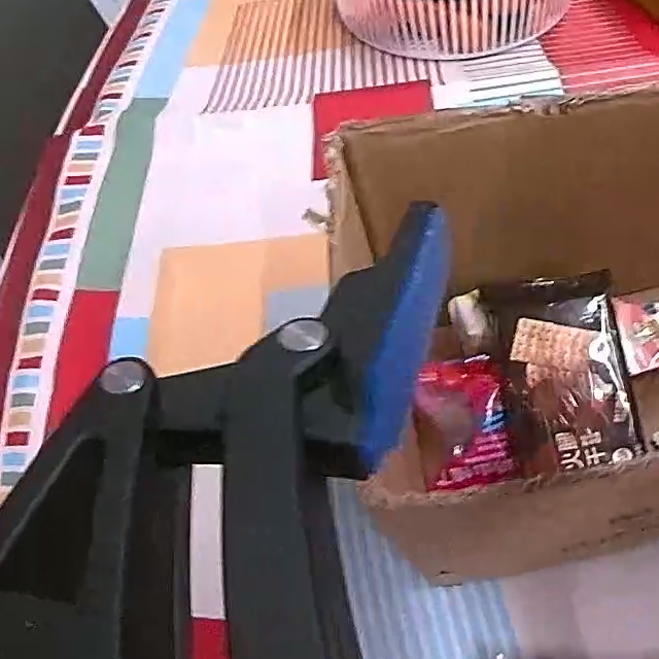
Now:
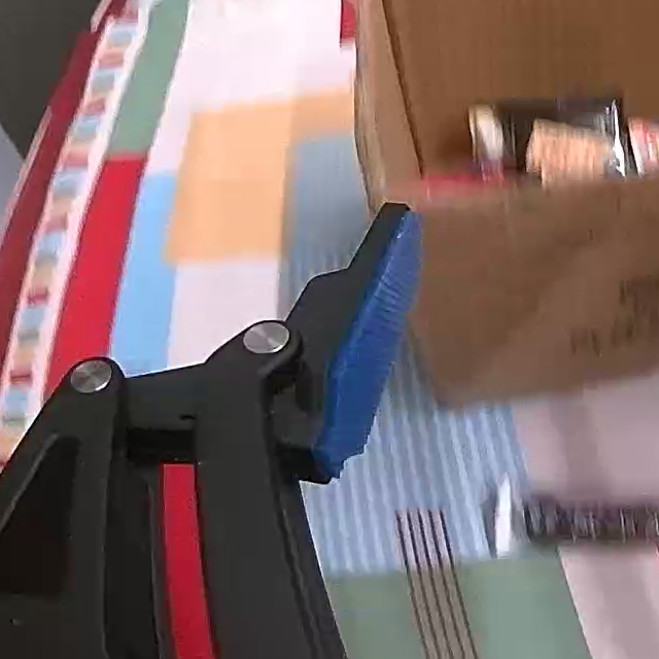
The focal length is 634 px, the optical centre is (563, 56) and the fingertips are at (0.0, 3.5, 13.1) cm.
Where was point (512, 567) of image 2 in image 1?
out of view
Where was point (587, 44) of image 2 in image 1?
[573, 224]
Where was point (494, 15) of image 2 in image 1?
[473, 198]
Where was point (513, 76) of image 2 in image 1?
[494, 253]
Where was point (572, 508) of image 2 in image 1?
out of view
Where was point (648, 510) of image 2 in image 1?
out of view
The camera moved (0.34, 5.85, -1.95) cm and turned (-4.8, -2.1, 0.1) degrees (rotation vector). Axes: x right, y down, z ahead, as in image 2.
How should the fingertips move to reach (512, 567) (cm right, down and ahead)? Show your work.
In image 1: out of view, so can't triangulate
Depth ≈ 18.5 cm
Right of the camera ≈ -2.0 cm
Down from the camera ≈ 19.7 cm
From the fingertips = (right, down, depth) - fingertips = (-2.0, 19.7, 18.5) - (0.0, 3.5, 13.1) = (-2.0, 16.2, 5.4) cm
Would the fingertips close on that exact spot? no
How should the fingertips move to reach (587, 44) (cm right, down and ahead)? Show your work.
In image 1: (573, 224)
Lens distortion: small
Without the rotation = (573, 224) rotated by (4.8, 2.1, -0.1) degrees = (596, 168)
Disparity in y = 168 - 44 = 124 px
Pixels from centre = 168 - 56 = 112 px
Depth = (focal length * move down - pixels from centre * move ahead) / disparity = (634 * 5.85 - 112 * (-1.95)) / 124 = (3708.9 - (-218.4)) / 124 = 3927.3 / 124 = 31.7 cm
Right of the camera = (x - centre x) * depth / focal length = (587 - 563) * 31.7 / 634 = 1.2 cm
Down from the camera = (y - centre y) * depth / focal length = (44 - 56) * 31.7 / 634 = -0.6 cm
From the fingertips = (right, down, depth) - fingertips = (1.2, -0.6, 31.7) - (0.0, 3.5, 13.1) = (1.2, -4.1, 18.6) cm
Would the fingertips close on that exact spot? no
